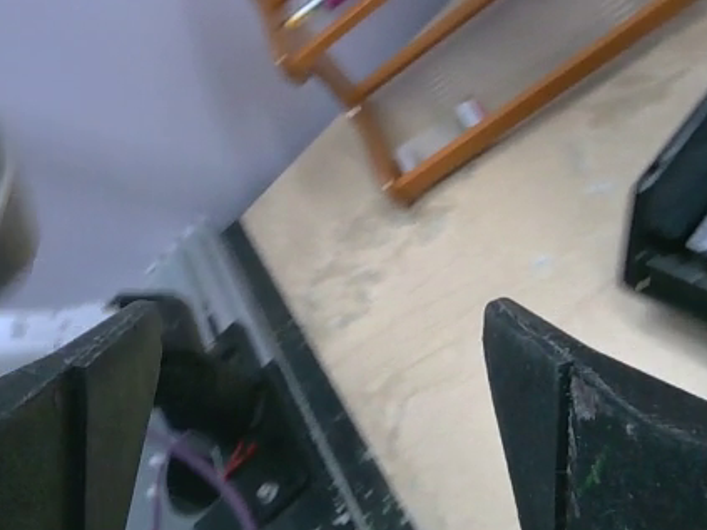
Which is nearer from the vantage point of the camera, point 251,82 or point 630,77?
point 630,77

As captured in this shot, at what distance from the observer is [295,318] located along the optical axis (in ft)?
1.99

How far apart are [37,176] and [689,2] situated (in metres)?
0.63

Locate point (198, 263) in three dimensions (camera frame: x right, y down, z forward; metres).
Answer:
(-0.180, -0.002, 0.750)

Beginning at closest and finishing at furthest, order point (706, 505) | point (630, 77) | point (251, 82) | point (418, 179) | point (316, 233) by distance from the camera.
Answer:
point (706, 505) → point (630, 77) → point (418, 179) → point (316, 233) → point (251, 82)

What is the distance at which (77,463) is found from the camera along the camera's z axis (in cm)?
10.0

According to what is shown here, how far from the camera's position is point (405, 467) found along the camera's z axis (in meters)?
0.46

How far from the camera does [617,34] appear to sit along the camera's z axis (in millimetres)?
499

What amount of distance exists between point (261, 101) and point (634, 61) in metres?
0.39

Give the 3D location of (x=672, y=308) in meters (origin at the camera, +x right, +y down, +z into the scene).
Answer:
(0.177, 0.024, 0.372)

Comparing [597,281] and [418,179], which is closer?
[597,281]

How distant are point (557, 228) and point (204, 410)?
0.30 m

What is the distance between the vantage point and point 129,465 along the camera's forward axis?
0.414ft

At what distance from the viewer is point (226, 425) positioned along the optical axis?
20.92 inches

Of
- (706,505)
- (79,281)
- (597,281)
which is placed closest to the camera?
(706,505)

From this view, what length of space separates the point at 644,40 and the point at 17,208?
506 mm

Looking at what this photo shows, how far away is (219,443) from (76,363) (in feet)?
1.54

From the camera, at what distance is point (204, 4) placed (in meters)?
0.65

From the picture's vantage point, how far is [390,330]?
530 mm

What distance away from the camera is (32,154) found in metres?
0.66

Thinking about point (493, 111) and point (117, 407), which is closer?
point (117, 407)

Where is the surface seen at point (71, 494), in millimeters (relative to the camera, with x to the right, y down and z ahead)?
(-43, 34, 98)

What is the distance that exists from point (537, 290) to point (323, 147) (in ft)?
1.09
